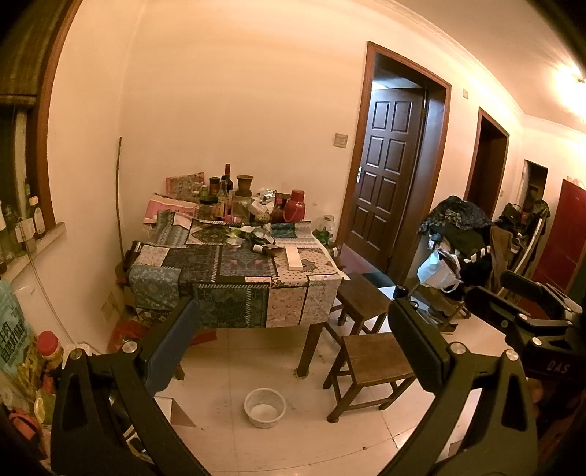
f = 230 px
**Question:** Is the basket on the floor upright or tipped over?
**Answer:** The basket is upright.

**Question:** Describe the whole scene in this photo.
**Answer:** The photo shows a cluttered room with pale walls, a light tiled floor and a table covered with a patchwork-style cloth, with bottles and jars standing on it. Wooden stools, a small basket on the floor, a tall door and a heap of bags and clothes are also in view. Black gripper parts frame the bottom and sides of the picture.

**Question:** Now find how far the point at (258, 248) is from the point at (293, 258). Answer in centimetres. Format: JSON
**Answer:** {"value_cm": 13}

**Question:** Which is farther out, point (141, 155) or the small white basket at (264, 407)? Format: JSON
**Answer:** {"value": "point (141, 155)"}

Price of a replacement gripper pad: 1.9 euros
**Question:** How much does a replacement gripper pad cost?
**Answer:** A replacement gripper pad costs 1.9 euros.

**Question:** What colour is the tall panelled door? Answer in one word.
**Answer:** Brown

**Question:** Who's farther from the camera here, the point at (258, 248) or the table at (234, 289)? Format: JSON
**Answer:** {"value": "point at (258, 248)"}

